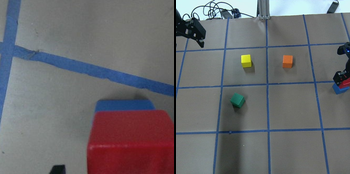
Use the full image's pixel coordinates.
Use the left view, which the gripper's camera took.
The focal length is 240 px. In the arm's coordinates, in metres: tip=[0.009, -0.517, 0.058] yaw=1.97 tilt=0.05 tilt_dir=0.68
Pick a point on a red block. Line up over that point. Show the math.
Red block: pixel (136, 159)
Going straight down, the gripper lands at: (132, 170)
Error right in the picture: about -0.002 m
Error up in the picture: about 0.025 m
Picture right, in the arm's axes = (cos(yaw), sin(yaw)) = (cos(1.97), sin(1.97)) = (-0.389, 0.921)
Picture up, in the arm's axes = (-sin(yaw), cos(yaw)) = (-0.921, -0.389)
Move = error right * picture right + error up * picture up = -0.002 * (-0.389, 0.921) + 0.025 * (-0.921, -0.389) = (-0.022, -0.012) m
Target = tip + move = (0.009, -0.517) + (-0.022, -0.012) = (-0.013, -0.529) m
Distance to move = sqrt((-0.022)^2 + (-0.012)^2) = 0.025 m
Lined up already (within 0.02 m)? 0.025 >= 0.02, so no
